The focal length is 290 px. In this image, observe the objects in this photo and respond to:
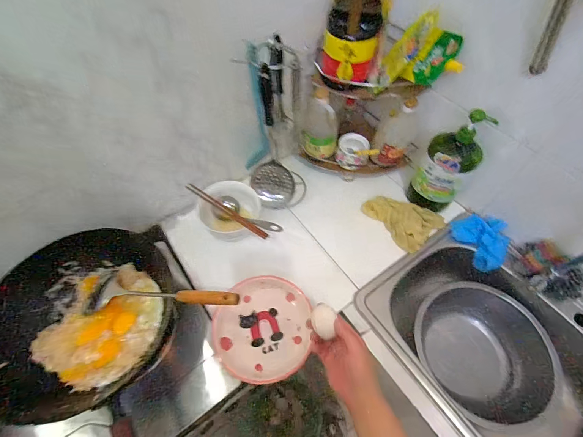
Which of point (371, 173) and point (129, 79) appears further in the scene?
point (371, 173)

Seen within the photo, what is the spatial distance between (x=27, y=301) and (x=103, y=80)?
430mm

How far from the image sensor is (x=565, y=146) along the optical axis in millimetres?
549

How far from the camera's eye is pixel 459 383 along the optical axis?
718mm

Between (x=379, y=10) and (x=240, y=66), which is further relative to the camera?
(x=240, y=66)

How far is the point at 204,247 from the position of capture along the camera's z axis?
2.311 feet

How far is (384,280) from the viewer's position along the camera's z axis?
2.196ft

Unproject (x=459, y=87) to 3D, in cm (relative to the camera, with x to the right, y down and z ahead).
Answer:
(37.1, -29.0, 65.0)

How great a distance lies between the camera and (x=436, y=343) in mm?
771

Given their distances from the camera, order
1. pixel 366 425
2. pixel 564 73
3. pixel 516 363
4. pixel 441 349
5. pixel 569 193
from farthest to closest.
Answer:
pixel 441 349, pixel 516 363, pixel 569 193, pixel 564 73, pixel 366 425

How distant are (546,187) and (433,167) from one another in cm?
22.1

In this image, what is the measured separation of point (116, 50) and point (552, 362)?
105.3 centimetres

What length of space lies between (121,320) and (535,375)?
2.907 ft

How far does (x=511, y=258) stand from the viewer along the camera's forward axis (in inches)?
27.99

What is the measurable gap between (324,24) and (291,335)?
65.3 centimetres

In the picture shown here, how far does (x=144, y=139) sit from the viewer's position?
608mm

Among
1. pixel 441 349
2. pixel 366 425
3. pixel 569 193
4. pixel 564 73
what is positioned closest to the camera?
pixel 366 425

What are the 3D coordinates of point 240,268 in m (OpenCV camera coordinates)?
(-0.127, 0.123, 0.724)

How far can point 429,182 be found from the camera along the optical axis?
70.9cm

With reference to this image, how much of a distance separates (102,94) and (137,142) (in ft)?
0.365

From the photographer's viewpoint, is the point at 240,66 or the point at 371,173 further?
the point at 371,173

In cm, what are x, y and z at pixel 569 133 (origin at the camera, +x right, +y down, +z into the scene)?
(50.3, -15.4, 53.1)

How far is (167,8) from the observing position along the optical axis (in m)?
0.491
